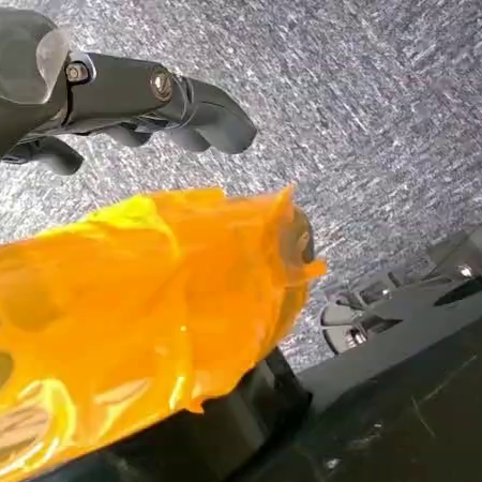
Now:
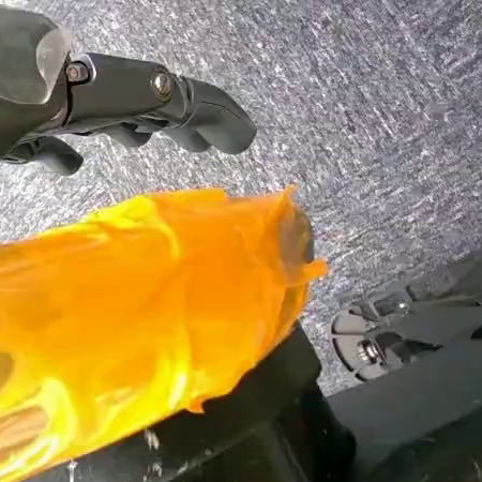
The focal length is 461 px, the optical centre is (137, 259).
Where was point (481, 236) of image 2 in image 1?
[456, 219]
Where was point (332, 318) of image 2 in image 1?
[321, 310]
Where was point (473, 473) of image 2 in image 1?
[411, 406]
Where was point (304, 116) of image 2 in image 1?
[279, 115]
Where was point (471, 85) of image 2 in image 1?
[433, 75]
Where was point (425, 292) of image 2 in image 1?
[408, 278]
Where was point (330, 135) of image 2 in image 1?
[304, 132]
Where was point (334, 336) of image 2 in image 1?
[324, 328]
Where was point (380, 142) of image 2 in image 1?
[353, 136]
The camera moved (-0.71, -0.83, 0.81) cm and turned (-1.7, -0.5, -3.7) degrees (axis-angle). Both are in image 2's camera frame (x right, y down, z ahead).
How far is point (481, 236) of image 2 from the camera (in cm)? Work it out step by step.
In image 1: (456, 219)
Lens distortion: too large to triangulate
Depth ≈ 36.5 cm
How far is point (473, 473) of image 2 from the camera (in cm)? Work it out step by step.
In image 1: (411, 406)
Lens distortion: too large to triangulate
Depth ≈ 7.7 cm
